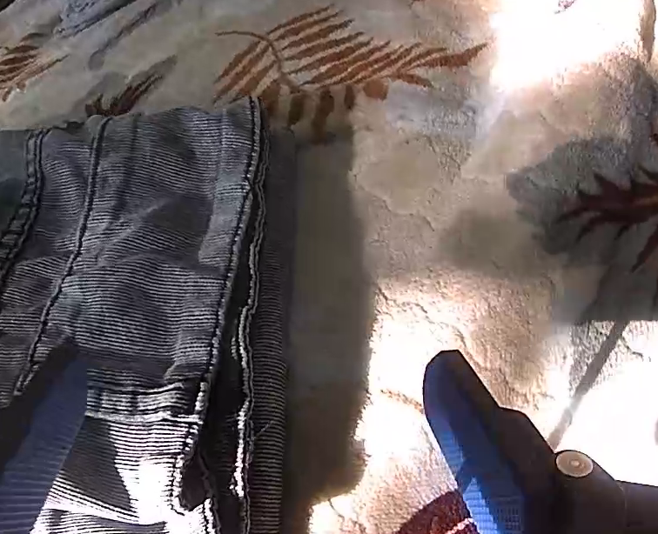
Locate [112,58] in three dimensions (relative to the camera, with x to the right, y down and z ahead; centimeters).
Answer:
(-17.7, -17.2, 39.4)

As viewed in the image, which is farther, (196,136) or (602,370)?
(196,136)

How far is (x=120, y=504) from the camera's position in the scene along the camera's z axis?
0.133m

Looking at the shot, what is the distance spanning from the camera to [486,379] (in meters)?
0.157

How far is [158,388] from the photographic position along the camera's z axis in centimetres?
15.1

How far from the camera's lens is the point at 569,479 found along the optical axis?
0.250 ft

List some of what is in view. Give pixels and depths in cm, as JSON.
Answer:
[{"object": "blanket", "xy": [546, 136], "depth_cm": 19.7}]

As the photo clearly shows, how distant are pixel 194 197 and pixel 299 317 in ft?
0.195

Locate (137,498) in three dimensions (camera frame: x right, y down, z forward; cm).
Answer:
(-5.0, 6.6, 13.3)

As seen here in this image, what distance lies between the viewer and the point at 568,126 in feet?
0.640

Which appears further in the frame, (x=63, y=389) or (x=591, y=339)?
(x=591, y=339)

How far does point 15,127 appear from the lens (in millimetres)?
377

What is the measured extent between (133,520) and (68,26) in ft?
1.720

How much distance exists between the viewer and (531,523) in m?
0.072

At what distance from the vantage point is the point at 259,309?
178 millimetres

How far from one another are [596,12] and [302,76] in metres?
0.171

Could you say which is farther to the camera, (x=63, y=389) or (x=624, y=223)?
(x=624, y=223)

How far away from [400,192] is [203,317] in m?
0.094
